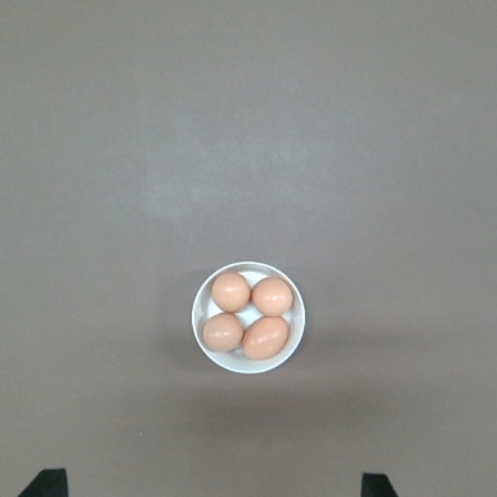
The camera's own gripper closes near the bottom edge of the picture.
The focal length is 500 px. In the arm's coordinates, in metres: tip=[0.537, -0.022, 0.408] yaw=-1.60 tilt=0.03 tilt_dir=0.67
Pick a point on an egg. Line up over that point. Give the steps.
Egg: pixel (264, 339)
Spot straight below the gripper: (244, 323)
Offset right in the image ~ 0.021 m
Offset up in the image ~ -0.013 m
Image right, in the arm's axes = (cos(yaw), sin(yaw)) = (cos(-1.60), sin(-1.60)) = (-0.029, -1.000)
Image up, in the arm's axes = (-sin(yaw), cos(yaw)) = (1.000, -0.029)
Move = offset right * image right + offset up * image up = 0.021 * (-0.029, -1.000) + (-0.013) * (1.000, -0.029) = (-0.014, -0.021) m
New position = tip + move = (0.537, -0.022) + (-0.014, -0.021) = (0.523, -0.043) m
Length of the move = sqrt((-0.014)**2 + (-0.021)**2) = 0.025 m
Lined up to begin with (within 0.02 m)? 0.025 >= 0.02, so no
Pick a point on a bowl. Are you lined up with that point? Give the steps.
Bowl: pixel (253, 271)
Spot straight below the gripper: (244, 323)
Offset right in the image ~ 0.010 m
Offset up in the image ~ 0.056 m
Image right, in the arm's axes = (cos(yaw), sin(yaw)) = (cos(-1.60), sin(-1.60)) = (-0.029, -1.000)
Image up, in the arm's axes = (-sin(yaw), cos(yaw)) = (1.000, -0.029)
Move = offset right * image right + offset up * image up = 0.010 * (-0.029, -1.000) + 0.056 * (1.000, -0.029) = (0.056, -0.012) m
New position = tip + move = (0.537, -0.022) + (0.056, -0.012) = (0.593, -0.034) m
Length of the move = sqrt(0.056**2 + (-0.012)**2) = 0.057 m
Lined up (within 0.02 m)? 0.057 >= 0.02, so no
